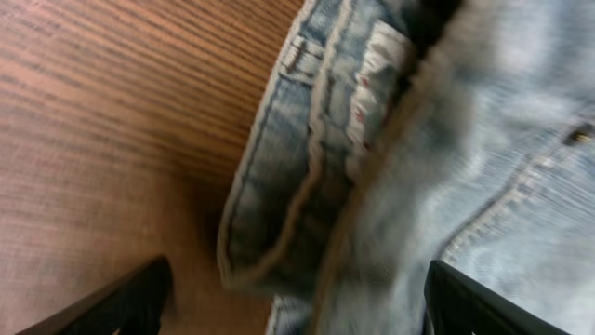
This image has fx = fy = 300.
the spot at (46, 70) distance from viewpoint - 0.078 m.
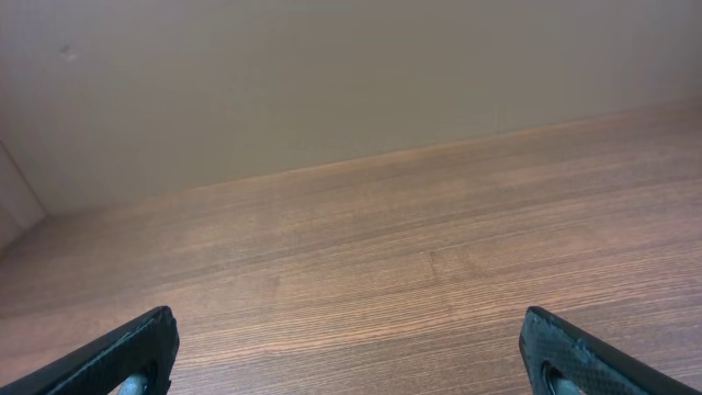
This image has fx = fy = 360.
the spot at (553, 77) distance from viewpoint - 0.578 m.
